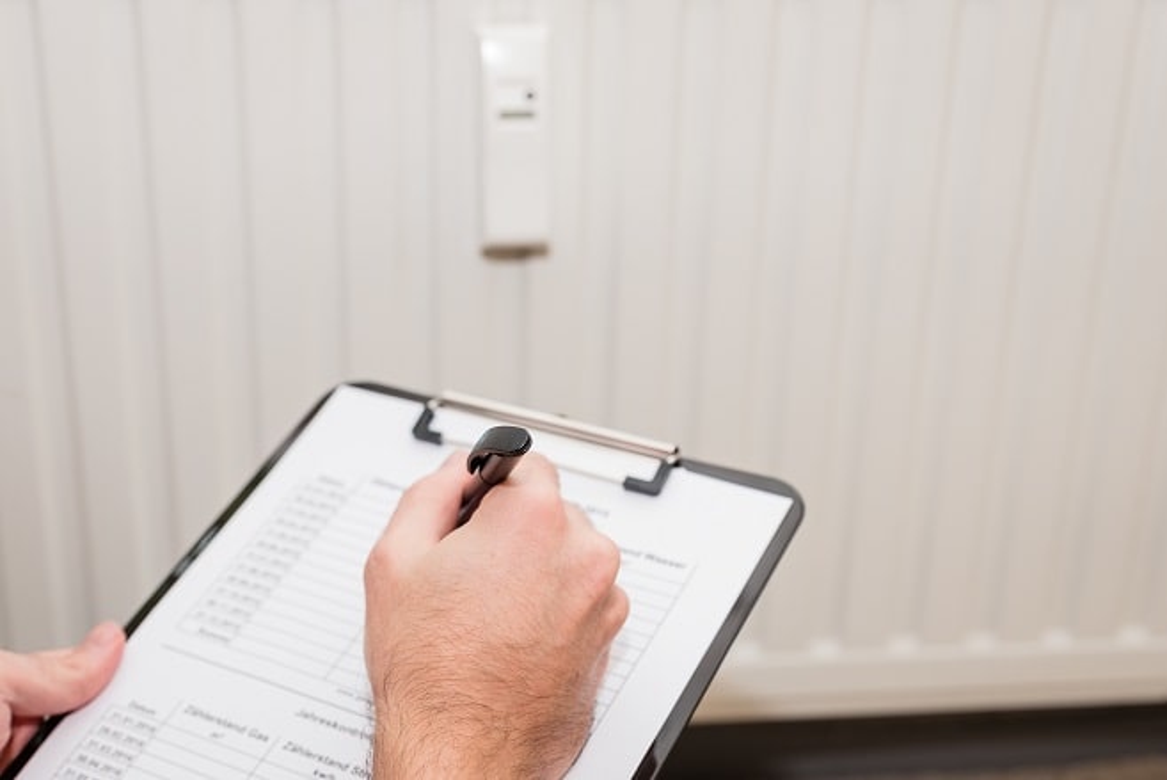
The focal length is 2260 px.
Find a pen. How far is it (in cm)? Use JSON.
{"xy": [492, 464], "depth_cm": 91.2}
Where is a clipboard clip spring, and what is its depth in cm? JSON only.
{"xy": [556, 427], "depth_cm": 100.1}
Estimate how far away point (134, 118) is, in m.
1.198
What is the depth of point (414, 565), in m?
0.901
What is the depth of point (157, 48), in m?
1.179
